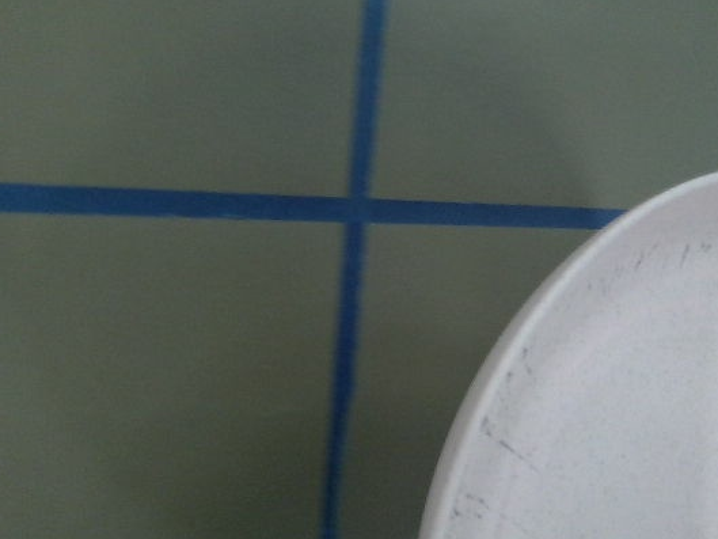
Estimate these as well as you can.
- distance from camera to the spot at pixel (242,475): 245mm
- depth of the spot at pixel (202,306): 235mm
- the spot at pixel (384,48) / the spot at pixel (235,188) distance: 81mm
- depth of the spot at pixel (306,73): 240mm
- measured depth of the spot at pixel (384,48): 250mm
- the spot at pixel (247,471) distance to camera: 246mm
